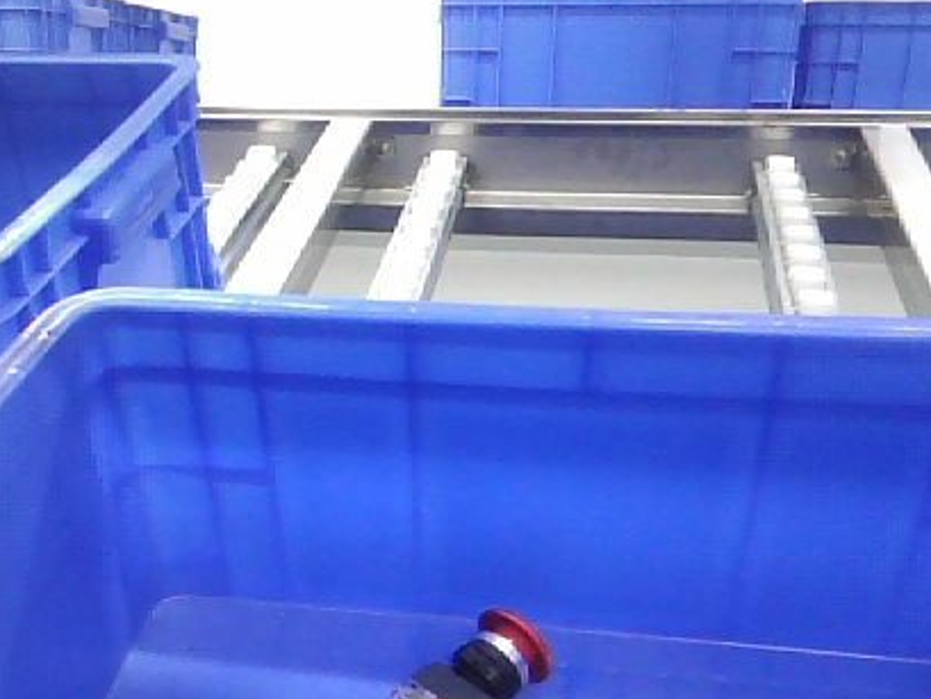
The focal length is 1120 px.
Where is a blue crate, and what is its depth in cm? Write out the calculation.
Position in the image: (558, 39)
Edge pixels: (445, 40), (797, 40)
Size in the image = 797 − 445 = 352 px
Physical size ≈ 41.7 cm
Depth = focal length × physical size ÷ size in the image = 1120 × 41.7 ÷ 352 = 132.7 cm
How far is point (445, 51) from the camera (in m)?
1.40
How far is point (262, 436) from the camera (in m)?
0.48
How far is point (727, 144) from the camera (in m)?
1.05
